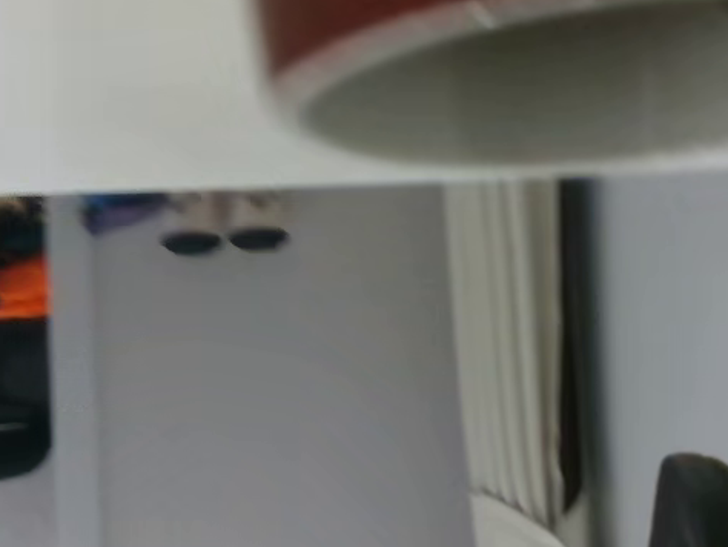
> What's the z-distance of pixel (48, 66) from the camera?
41.4 cm
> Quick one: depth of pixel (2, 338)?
373.8 cm
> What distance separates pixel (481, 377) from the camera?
155.1 cm
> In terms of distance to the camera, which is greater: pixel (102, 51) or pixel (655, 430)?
Pixel (655, 430)
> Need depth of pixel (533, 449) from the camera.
138.1 cm
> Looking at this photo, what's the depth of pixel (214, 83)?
44.5 cm
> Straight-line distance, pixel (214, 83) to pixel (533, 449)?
104.9 cm
